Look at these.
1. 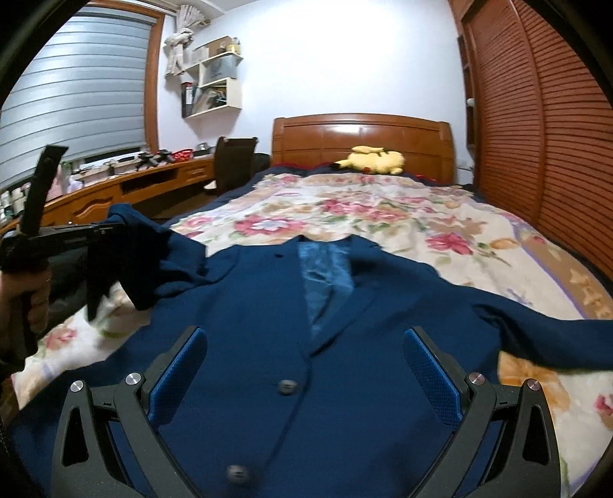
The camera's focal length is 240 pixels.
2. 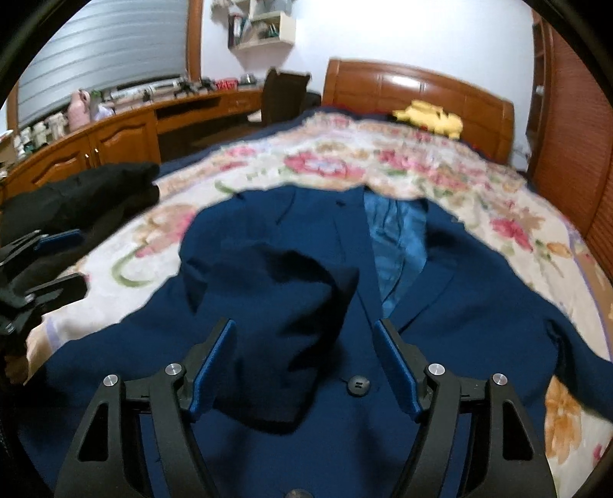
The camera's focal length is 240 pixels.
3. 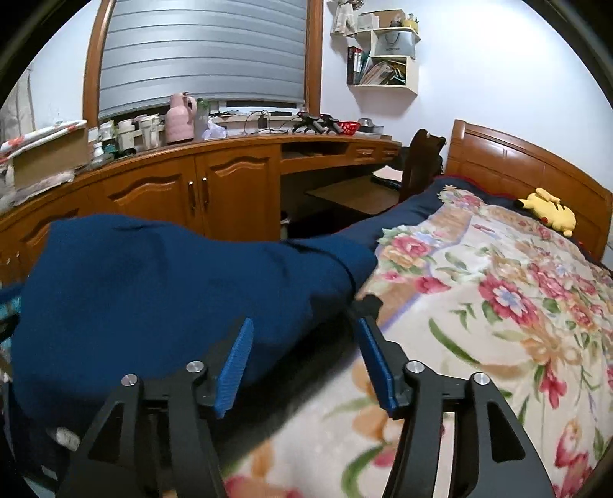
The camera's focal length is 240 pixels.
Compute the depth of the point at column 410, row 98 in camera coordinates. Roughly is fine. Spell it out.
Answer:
one thousand three hundred twelve millimetres
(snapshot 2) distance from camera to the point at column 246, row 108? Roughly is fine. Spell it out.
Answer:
one thousand four hundred twenty millimetres
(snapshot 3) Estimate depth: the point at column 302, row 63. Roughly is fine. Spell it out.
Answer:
one thousand three hundred forty millimetres
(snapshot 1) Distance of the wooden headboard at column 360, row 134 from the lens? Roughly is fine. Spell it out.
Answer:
one thousand four hundred sixty-eight millimetres
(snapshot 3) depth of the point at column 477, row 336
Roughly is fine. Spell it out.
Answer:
two hundred ninety-one millimetres
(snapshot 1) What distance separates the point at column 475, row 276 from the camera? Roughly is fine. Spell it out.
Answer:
three hundred forty millimetres
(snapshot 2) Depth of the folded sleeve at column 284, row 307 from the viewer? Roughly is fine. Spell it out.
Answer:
one hundred forty-seven millimetres
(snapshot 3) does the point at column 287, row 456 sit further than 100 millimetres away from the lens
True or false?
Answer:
true
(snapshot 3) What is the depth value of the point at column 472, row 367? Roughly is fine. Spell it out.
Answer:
two hundred forty millimetres
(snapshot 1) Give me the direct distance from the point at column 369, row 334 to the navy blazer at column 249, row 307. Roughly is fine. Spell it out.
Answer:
one hundred fifty-one millimetres
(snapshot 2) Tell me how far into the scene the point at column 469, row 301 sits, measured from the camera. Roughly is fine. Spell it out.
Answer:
two hundred twenty millimetres
